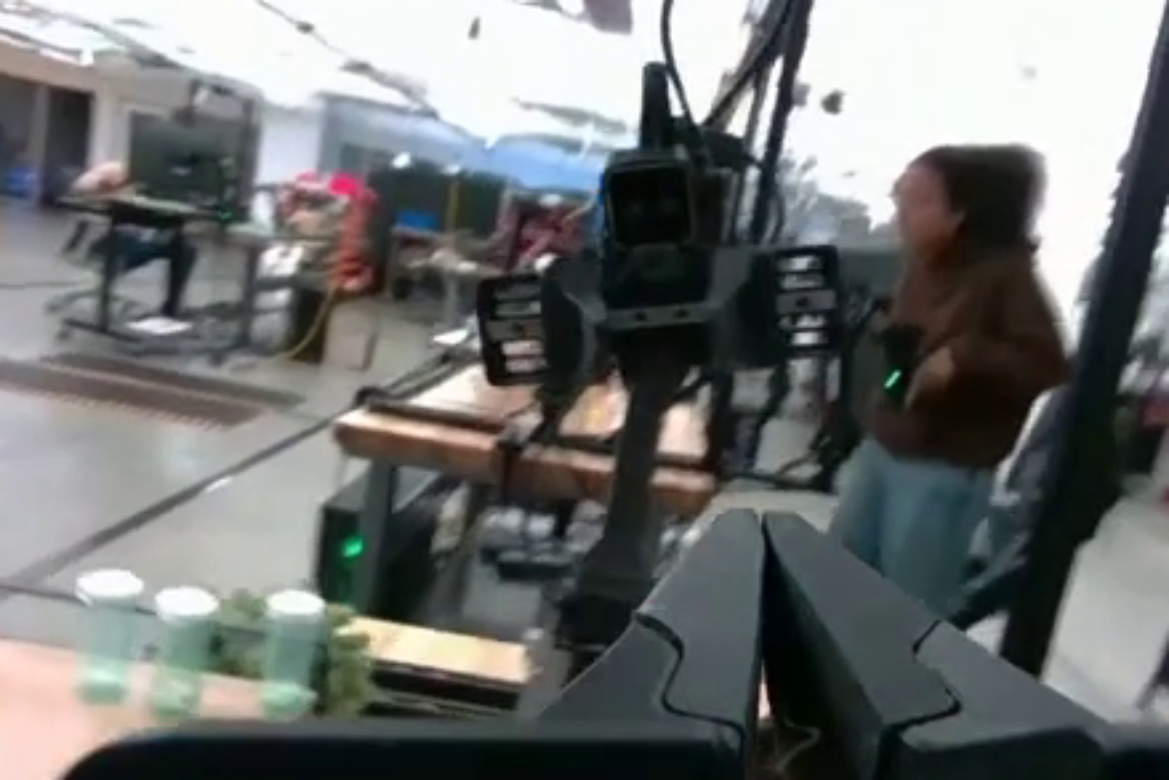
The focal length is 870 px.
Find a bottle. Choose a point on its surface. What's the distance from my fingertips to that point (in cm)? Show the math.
Where the fingertips would meet: pixel (775, 554), depth ≈ 11.0 cm
Bottle: pixel (107, 586), depth ≈ 44.6 cm
Ahead = object depth − fingertip depth = 44.6 − 11.0 = 33.6 cm
Right of the fingertips ≈ -31.7 cm
Down from the fingertips ≈ 7.7 cm
Distance = √(ahead² + right² + down²) = √(33.6² + (-31.7)² + 7.7²) = 46.8 cm
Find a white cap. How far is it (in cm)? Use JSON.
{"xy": [185, 600], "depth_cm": 44.8}
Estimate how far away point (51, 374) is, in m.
4.349
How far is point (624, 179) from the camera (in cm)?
43.3
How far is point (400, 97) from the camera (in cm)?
495.0
